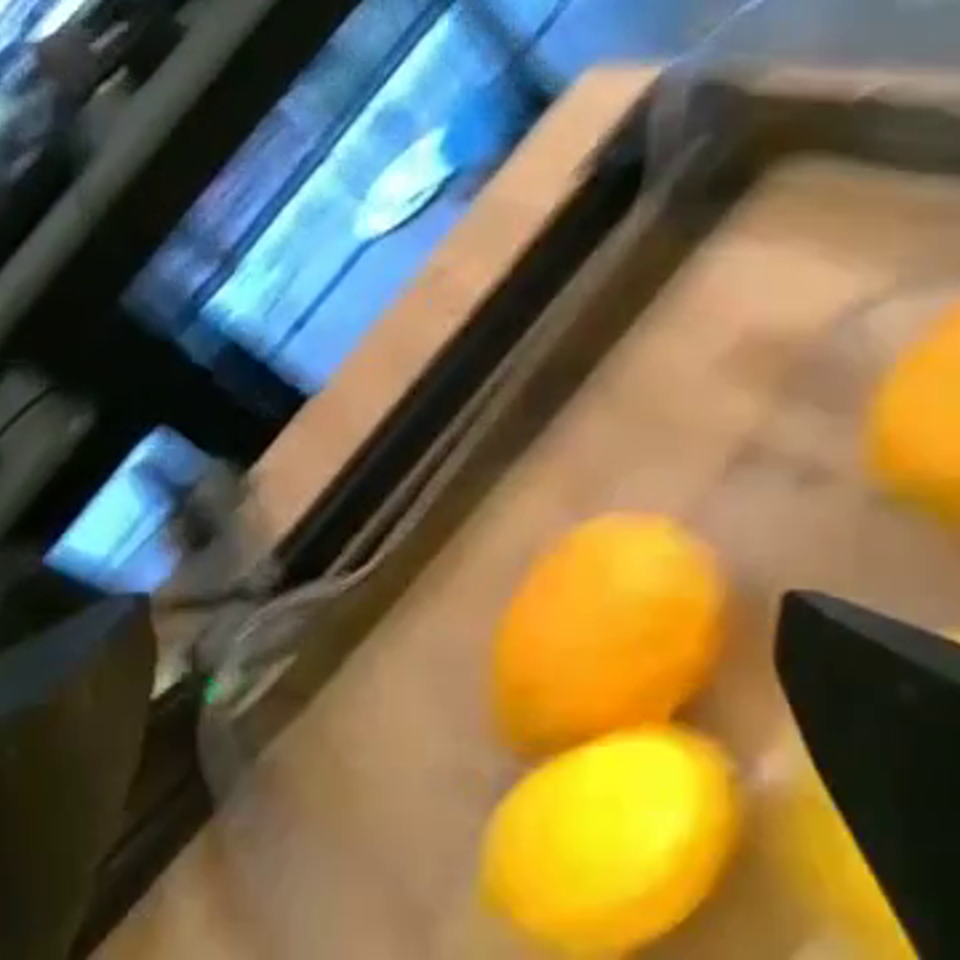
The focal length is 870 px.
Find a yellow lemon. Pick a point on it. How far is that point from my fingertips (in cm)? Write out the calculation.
Where the fingertips would meet: pixel (484, 628), depth ~ 10.9 cm
Yellow lemon: pixel (612, 830), depth ~ 19.7 cm
Ahead = object depth - fingertip depth = 19.7 - 10.9 = 8.8 cm
Right of the fingertips ~ 3.8 cm
Down from the fingertips ~ 6.2 cm
Total distance = sqrt(ahead**2 + right**2 + down**2) = sqrt(8.8**2 + 3.8**2 + 6.2**2) = 11.4 cm
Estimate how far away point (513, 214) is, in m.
0.460
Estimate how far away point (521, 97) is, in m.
2.352
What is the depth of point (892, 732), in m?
0.086
